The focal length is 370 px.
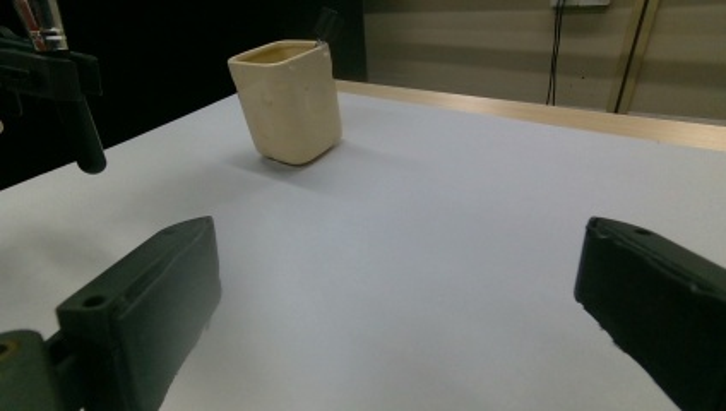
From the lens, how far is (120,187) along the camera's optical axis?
0.41 metres

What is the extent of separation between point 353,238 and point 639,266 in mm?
224

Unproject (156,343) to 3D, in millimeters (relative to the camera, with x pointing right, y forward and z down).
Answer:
(-36, 64, 24)

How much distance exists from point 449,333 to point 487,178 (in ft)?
0.54

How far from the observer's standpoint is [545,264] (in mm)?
241

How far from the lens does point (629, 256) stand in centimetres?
7.4

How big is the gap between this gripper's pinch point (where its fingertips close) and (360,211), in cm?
20.3

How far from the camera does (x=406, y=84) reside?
171.5 cm

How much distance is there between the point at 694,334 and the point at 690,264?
0.040ft

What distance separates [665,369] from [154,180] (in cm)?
45.3

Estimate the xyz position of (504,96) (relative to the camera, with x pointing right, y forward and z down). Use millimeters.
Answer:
(569, 1487, -433)

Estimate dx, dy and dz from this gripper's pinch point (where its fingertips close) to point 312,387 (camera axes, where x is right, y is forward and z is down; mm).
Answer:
(-35, 83, 90)

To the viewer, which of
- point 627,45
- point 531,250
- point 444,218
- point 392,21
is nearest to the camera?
point 531,250

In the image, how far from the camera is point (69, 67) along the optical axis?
211 millimetres

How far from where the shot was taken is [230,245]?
0.30m

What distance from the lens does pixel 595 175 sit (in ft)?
1.02

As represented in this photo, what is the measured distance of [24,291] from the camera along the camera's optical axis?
0.29 meters

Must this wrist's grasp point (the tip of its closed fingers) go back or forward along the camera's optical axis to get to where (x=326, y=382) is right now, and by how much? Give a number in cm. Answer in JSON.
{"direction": "forward", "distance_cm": 8.5}

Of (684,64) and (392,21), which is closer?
(684,64)

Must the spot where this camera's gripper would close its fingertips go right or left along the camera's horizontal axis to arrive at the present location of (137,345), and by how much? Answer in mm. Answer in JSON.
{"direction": "left", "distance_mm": 45}

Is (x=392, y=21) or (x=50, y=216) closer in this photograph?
(x=50, y=216)

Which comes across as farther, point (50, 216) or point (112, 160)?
point (112, 160)

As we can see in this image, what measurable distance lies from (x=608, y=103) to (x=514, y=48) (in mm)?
382

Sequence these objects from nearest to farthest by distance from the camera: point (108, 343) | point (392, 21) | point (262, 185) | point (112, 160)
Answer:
1. point (108, 343)
2. point (262, 185)
3. point (112, 160)
4. point (392, 21)

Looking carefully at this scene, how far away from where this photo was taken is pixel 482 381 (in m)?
0.19

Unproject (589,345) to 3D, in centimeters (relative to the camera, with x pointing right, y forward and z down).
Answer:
(11.9, 19.4, 7.4)

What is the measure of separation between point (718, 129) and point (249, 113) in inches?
18.99
